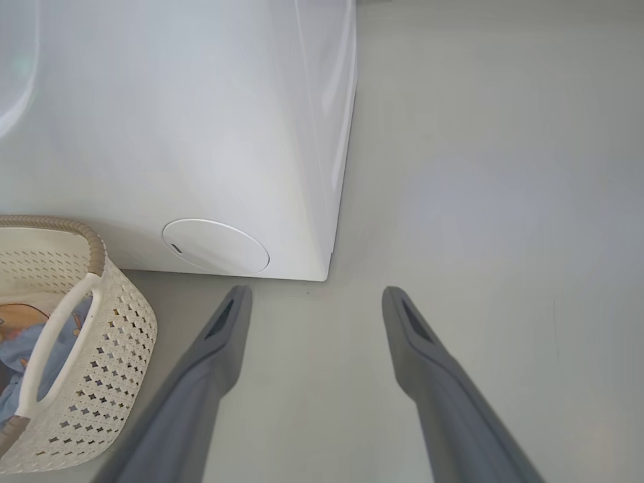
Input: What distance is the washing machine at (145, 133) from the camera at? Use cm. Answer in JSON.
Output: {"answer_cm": 20.3}
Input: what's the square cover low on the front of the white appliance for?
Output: that cover is round, not square, and i can't be sure what it's for.
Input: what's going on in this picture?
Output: a gripper's two dark fingers are over a plain grey floor, near a white appliance and a cream laundry basket with some cloth inside.
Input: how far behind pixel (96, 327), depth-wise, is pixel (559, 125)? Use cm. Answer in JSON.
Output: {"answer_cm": 20.6}
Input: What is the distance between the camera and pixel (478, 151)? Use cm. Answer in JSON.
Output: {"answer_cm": 45.6}
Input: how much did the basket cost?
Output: i can't tell its price from a photo.
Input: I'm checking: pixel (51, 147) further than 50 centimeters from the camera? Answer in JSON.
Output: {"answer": false}
